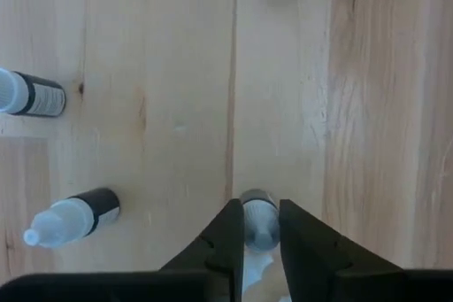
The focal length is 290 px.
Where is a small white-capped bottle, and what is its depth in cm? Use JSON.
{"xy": [79, 213], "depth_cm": 11.5}
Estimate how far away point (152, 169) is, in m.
0.142
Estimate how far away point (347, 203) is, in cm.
13.6
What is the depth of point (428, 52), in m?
0.129
